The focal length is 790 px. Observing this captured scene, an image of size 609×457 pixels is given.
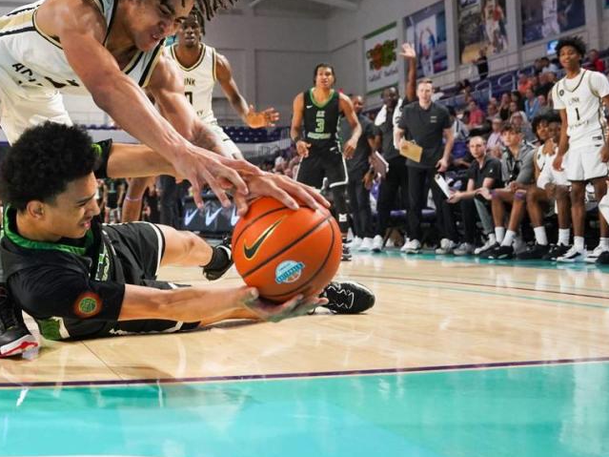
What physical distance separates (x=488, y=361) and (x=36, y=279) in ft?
4.37

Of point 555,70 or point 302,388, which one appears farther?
point 555,70

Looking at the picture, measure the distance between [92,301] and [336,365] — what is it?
0.70m

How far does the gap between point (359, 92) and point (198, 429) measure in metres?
25.0

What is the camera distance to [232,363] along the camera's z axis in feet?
7.58

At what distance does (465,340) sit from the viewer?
2.75 m

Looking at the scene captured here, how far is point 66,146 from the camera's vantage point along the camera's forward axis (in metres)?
2.30

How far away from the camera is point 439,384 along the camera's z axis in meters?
1.98

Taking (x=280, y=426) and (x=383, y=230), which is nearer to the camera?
(x=280, y=426)

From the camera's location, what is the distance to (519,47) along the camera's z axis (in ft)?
61.8

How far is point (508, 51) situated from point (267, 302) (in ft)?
60.3

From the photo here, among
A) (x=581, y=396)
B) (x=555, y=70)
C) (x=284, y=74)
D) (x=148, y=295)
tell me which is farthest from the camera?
(x=284, y=74)

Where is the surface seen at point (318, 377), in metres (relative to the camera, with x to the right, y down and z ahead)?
(0.04, 0.38, 2.08)

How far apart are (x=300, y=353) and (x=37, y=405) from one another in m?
0.92

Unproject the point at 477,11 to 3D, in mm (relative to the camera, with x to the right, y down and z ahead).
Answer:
(4409, -5542, 20395)

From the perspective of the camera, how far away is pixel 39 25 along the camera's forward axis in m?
2.71

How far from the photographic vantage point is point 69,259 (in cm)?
239

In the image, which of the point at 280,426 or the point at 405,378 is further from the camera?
the point at 405,378

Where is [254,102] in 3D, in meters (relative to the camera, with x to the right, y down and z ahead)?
(-1.73, -4.40, 27.53)

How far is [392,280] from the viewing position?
5.60 m

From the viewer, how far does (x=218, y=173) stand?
193 centimetres

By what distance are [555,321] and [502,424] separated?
172 cm

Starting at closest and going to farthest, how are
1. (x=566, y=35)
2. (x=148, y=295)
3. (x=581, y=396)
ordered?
(x=581, y=396)
(x=148, y=295)
(x=566, y=35)
